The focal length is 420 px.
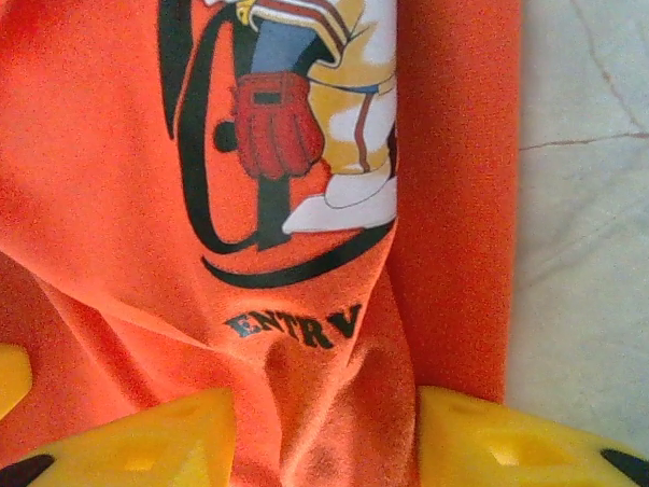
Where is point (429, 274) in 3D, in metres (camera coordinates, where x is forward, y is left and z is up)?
(0.078, -0.019, -0.006)

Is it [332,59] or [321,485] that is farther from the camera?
[321,485]

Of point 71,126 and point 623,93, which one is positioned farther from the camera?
point 71,126

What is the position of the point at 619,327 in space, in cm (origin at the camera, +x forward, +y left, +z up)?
(6.9, -4.8, -1.4)

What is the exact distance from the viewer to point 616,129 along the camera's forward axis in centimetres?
6.1

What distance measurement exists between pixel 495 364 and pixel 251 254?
0.050 m

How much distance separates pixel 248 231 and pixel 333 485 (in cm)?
6.4

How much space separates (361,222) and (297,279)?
0.049 ft

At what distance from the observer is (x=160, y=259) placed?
0.086m

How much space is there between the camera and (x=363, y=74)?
6.2 centimetres

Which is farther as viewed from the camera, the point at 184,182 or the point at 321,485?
the point at 321,485

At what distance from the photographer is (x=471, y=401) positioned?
3.16 inches

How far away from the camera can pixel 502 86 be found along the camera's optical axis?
0.209ft

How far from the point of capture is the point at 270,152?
0.067m

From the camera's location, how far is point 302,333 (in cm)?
7.9

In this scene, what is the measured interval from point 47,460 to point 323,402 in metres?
0.048

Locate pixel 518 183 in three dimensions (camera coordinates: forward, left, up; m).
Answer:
(0.069, -0.032, 0.010)

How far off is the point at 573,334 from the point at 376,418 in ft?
0.136

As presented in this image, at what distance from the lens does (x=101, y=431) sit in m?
0.070

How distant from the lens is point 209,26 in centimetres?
6.3

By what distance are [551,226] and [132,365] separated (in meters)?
0.105
